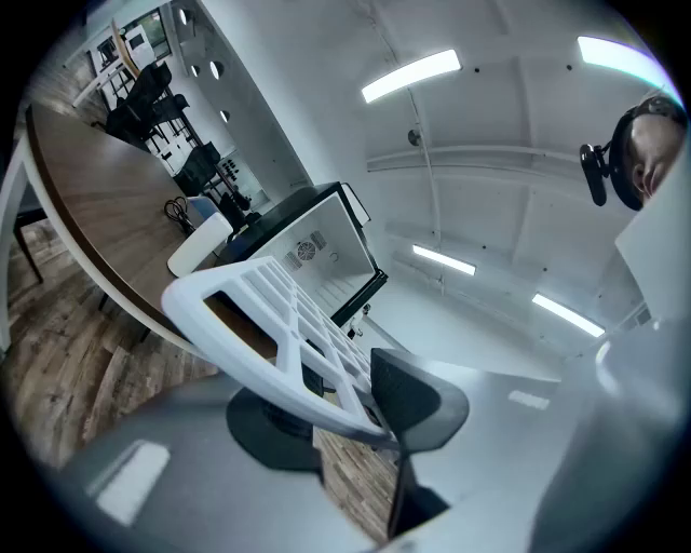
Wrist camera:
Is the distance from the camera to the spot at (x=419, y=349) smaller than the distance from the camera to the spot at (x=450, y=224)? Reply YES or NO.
NO
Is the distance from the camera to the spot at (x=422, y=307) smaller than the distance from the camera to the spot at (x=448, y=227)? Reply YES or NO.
NO
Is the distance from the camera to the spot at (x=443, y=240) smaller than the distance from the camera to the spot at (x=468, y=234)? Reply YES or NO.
NO
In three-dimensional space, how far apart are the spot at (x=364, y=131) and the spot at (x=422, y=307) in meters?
3.73 m
